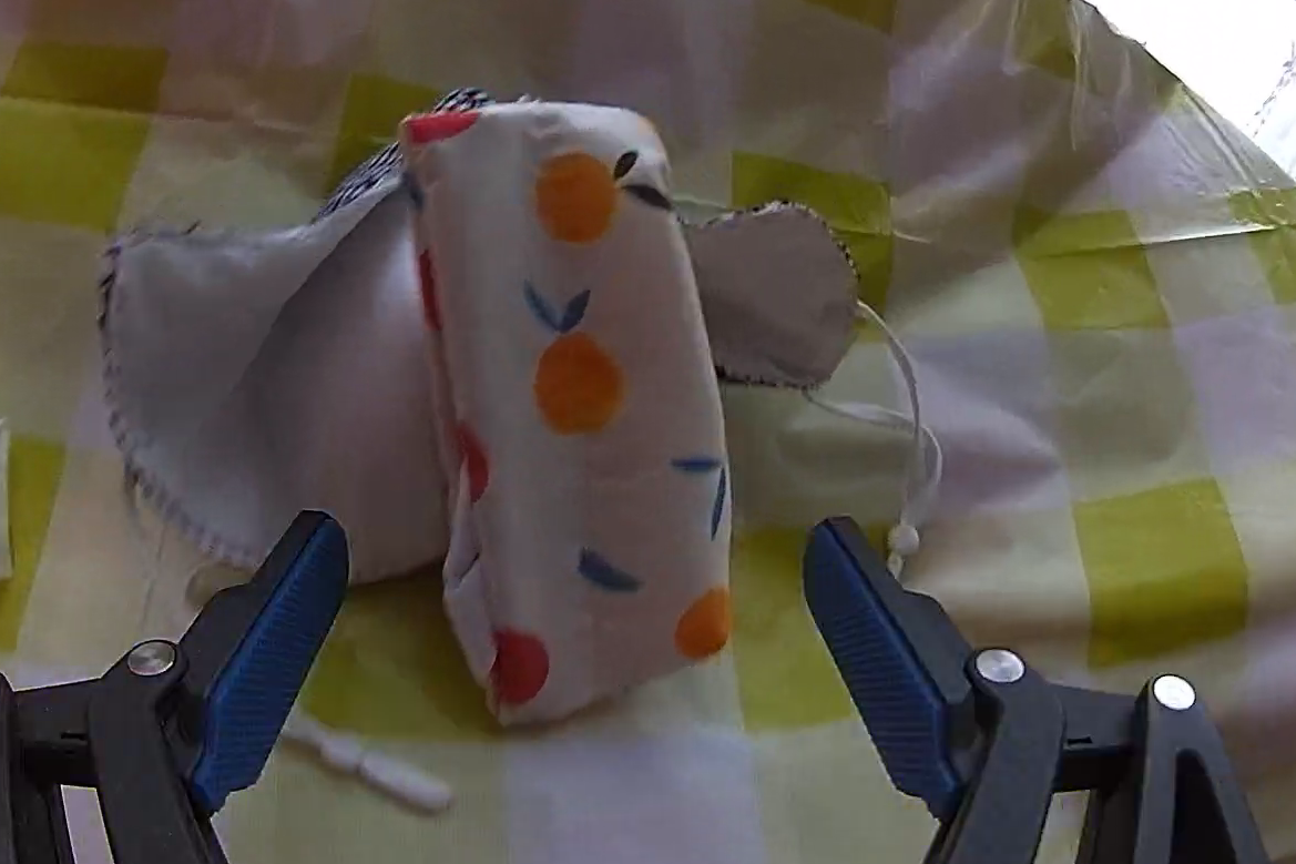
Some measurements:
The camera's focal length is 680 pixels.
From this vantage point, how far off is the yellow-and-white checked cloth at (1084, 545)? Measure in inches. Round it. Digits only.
6

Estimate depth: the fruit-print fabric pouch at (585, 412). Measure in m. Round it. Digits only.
0.12

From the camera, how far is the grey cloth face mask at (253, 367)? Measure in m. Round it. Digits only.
0.12

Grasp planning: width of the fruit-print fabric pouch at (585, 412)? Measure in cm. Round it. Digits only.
5

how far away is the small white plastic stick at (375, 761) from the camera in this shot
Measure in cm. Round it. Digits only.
12

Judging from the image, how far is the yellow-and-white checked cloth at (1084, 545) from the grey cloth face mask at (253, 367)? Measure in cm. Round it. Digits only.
22

